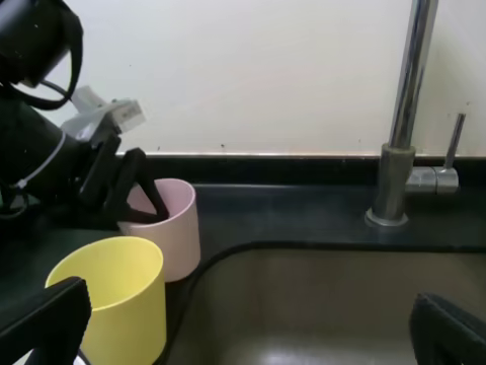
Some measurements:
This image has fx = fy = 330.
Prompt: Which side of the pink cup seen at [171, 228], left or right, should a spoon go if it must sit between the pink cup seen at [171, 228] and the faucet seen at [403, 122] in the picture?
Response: right

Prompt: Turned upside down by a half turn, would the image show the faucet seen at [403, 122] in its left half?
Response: yes

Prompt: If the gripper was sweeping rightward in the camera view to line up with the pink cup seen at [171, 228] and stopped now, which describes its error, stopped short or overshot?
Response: overshot

